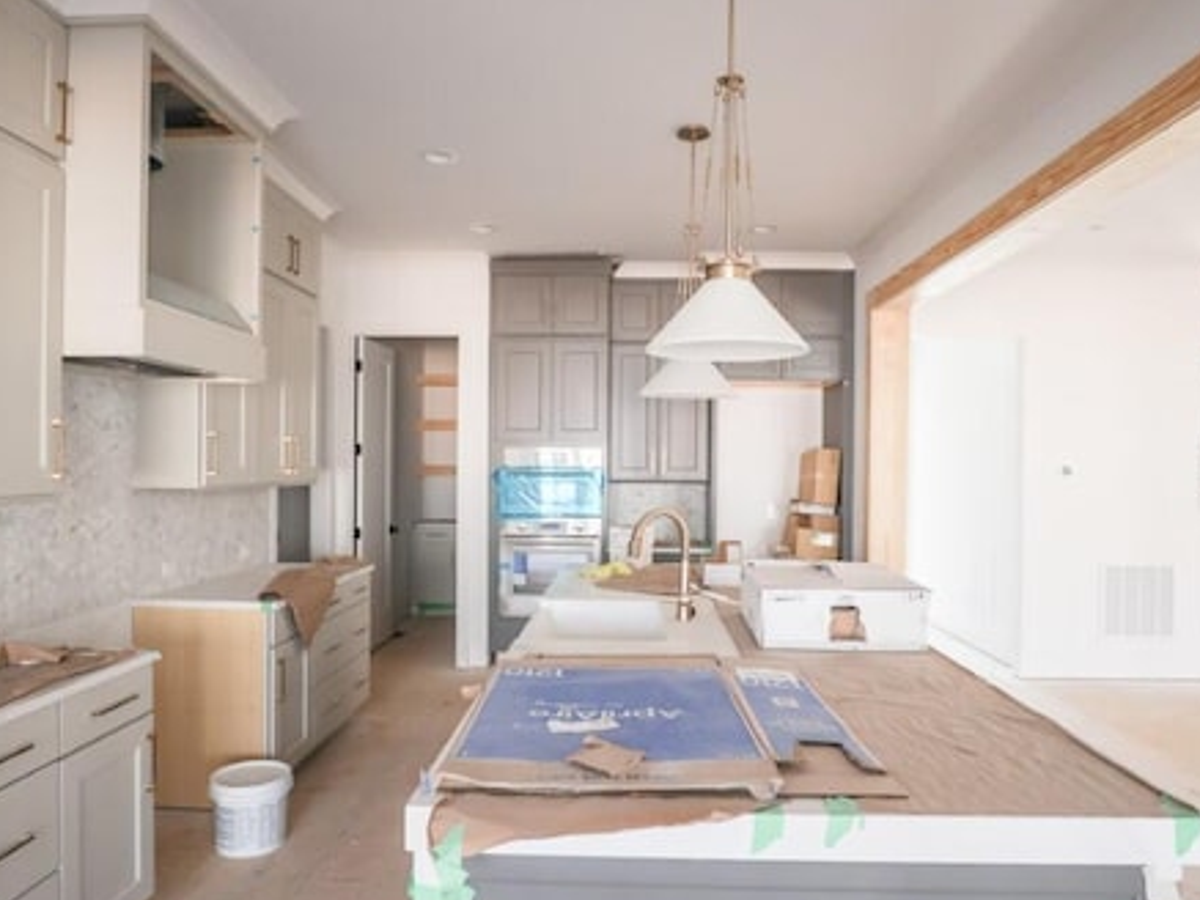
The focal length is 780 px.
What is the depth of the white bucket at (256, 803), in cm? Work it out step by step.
Opposite edges: (251, 760), (251, 859)
True size ≈ 36.2 cm
Size in pixels = 859 - 760 = 99 px
Distance = focal length * true size / size in pixels = 780 * 36.2 / 99 = 285.2 cm
